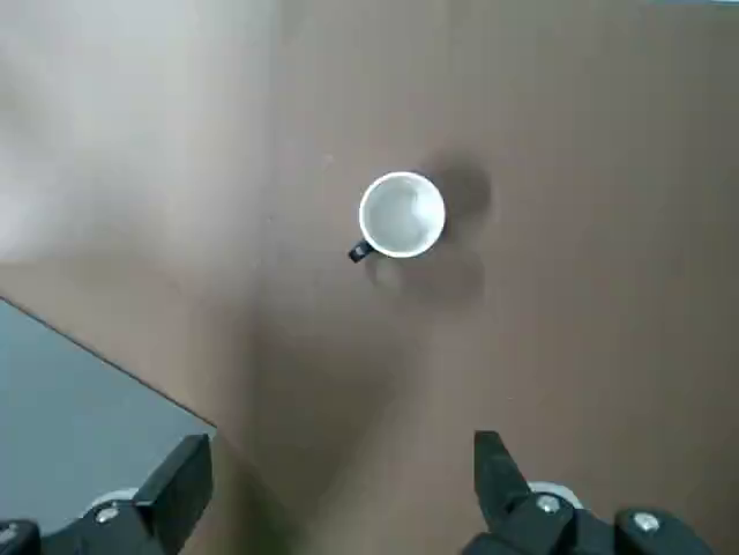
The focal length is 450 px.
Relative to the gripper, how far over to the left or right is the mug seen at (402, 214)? right: 4.7 centimeters
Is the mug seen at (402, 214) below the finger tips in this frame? no
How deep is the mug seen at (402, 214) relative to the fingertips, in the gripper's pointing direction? 43.6 centimeters
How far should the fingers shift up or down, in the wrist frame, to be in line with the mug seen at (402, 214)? up: 8.9 centimeters
